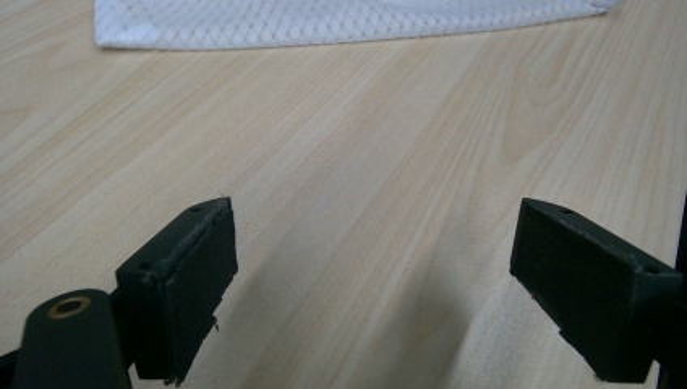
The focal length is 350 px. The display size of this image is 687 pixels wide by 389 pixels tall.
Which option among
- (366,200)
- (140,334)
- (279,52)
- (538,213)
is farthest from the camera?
(279,52)

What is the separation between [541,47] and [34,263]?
0.236 m

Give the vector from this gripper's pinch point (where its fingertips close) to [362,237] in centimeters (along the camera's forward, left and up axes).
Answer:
(1.1, 0.3, -0.8)

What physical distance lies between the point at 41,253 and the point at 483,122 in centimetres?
17.2

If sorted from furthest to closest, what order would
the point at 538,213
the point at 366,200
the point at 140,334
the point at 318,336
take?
1. the point at 366,200
2. the point at 318,336
3. the point at 538,213
4. the point at 140,334

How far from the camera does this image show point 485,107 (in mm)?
159

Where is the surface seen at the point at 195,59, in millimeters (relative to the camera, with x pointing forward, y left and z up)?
(156, 66, 61)

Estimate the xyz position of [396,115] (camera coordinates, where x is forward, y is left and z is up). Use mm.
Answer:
(152, -23, 34)

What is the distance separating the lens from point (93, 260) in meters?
0.112

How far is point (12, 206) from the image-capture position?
0.385 feet

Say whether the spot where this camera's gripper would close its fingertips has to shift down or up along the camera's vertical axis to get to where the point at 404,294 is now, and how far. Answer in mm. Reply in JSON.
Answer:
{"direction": "down", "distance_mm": 25}

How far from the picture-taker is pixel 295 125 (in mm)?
144

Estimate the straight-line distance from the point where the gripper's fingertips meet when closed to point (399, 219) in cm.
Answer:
1.9

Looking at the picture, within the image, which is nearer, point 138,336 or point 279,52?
point 138,336

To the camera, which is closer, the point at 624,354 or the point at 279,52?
the point at 624,354

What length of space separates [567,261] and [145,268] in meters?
0.085

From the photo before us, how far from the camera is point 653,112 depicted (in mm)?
168

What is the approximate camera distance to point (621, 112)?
16.6 centimetres

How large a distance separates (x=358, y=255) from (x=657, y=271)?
7.8 centimetres

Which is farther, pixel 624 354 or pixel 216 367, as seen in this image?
pixel 216 367

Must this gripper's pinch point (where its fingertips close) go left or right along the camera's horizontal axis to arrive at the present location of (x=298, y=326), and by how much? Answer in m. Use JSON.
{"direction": "left", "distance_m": 0.023}

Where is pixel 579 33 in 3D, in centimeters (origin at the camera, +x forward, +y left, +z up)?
(19.2, -13.0, 8.9)

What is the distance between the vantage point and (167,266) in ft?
0.203

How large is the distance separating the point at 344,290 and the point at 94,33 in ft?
0.515

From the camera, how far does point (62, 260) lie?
11.1 cm

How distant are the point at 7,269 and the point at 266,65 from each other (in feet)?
0.388

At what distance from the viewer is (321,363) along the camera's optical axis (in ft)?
0.341
